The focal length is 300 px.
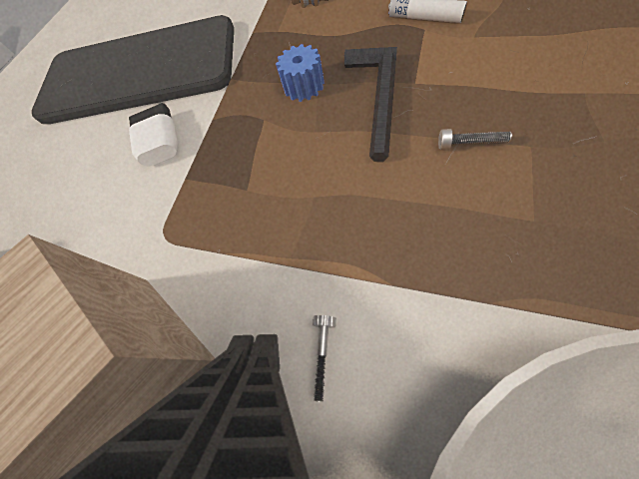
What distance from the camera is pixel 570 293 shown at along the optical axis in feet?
0.378

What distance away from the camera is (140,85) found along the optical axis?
197mm

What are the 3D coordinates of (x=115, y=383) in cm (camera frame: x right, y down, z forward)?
(-5.7, 4.0, 8.4)

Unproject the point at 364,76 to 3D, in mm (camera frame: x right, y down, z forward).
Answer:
(27, -96, 177)

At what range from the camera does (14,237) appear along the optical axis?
0.572 feet

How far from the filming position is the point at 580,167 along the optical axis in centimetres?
13.4

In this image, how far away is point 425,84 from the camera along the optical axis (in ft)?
0.549

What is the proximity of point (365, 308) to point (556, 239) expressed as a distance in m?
0.084

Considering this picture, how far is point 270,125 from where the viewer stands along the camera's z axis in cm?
17.4

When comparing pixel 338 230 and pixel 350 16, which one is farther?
pixel 350 16

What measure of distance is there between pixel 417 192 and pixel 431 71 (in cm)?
8.0

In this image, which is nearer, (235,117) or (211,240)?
(211,240)

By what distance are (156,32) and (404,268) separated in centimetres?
24.3

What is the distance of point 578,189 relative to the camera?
0.428 feet

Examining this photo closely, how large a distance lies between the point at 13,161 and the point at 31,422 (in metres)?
0.209

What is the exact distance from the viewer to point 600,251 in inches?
4.69

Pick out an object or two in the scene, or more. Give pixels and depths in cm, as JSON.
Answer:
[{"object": "gear", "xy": [301, 72], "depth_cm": 16.2}, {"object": "phone", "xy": [137, 71], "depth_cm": 20.4}, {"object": "bolt", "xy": [321, 351], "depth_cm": 11.7}, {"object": "battery", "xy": [428, 10], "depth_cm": 17.9}, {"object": "plug", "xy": [153, 135], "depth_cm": 17.1}, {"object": "hex key", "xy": [382, 94], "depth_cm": 15.8}]

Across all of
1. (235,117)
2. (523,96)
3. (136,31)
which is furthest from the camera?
(136,31)
